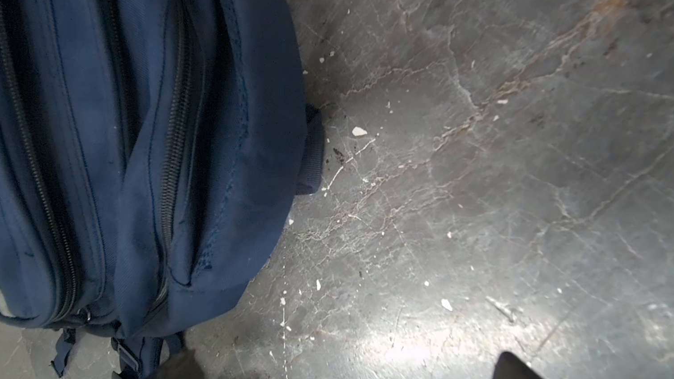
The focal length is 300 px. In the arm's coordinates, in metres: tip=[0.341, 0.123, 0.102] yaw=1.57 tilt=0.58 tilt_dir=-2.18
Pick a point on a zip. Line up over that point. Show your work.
Zip: pixel (61, 241)
Going straight down, the gripper lands at: (419, 262)
Offset right in the picture: about -0.164 m
Offset up in the picture: about 0.016 m
Picture right, in the arm's axes = (cos(yaw), sin(yaw)) = (cos(1.57), sin(1.57)) = (0.001, 1.000)
Picture up, in the arm's axes = (-sin(yaw), cos(yaw)) = (-1.000, 0.001)
Move = offset right * picture right + offset up * picture up = -0.164 * (0.001, 1.000) + 0.016 * (-1.000, 0.001) = (-0.016, -0.164) m
Goal = tip + move = (0.341, 0.123) + (-0.016, -0.164) = (0.325, -0.041) m
Length of the move = sqrt((-0.016)^2 + (-0.164)^2) = 0.165 m
Lined up already (within 0.02 m)? 0.165 >= 0.02, so no
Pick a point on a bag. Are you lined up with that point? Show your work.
Bag: pixel (130, 129)
Going straight down, the gripper lands at: (419, 262)
Offset right in the picture: about -0.122 m
Offset up in the picture: about 0.070 m
Picture right, in the arm's axes = (cos(yaw), sin(yaw)) = (cos(1.57), sin(1.57)) = (0.001, 1.000)
Picture up, in the arm's axes = (-sin(yaw), cos(yaw)) = (-1.000, 0.001)
Move = offset right * picture right + offset up * picture up = -0.122 * (0.001, 1.000) + 0.070 * (-1.000, 0.001) = (-0.070, -0.122) m
Goal = tip + move = (0.341, 0.123) + (-0.070, -0.122) = (0.271, 0.001) m
Length of the move = sqrt((-0.070)^2 + (-0.122)^2) = 0.141 m
Lined up (within 0.02 m)? 0.141 >= 0.02, so no
